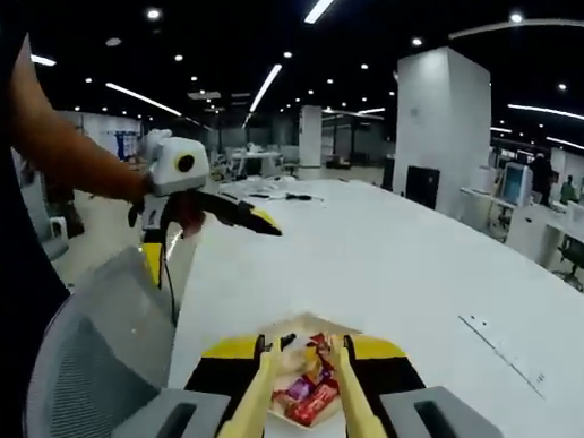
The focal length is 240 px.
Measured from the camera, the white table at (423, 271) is 59.8 cm away.
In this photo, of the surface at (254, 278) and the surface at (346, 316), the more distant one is the surface at (254, 278).
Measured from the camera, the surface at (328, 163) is 605.4 cm away.
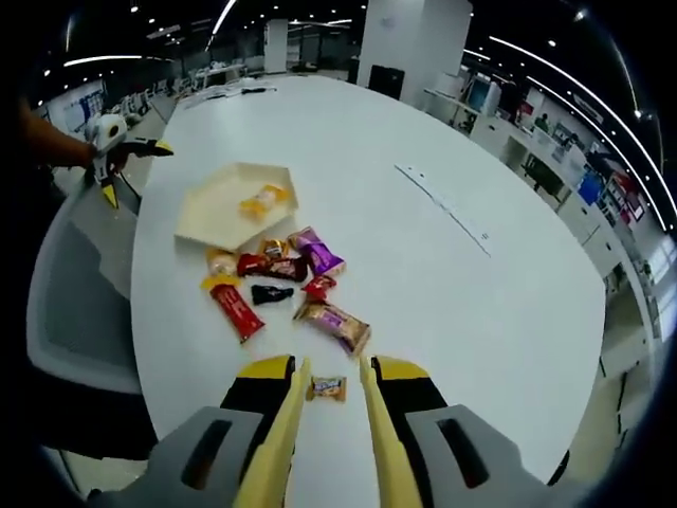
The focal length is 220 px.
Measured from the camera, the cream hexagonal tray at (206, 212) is 33.5 cm away.
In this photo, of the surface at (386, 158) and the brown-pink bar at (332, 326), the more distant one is the surface at (386, 158).
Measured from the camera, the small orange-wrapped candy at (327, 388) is 20.1 cm away.
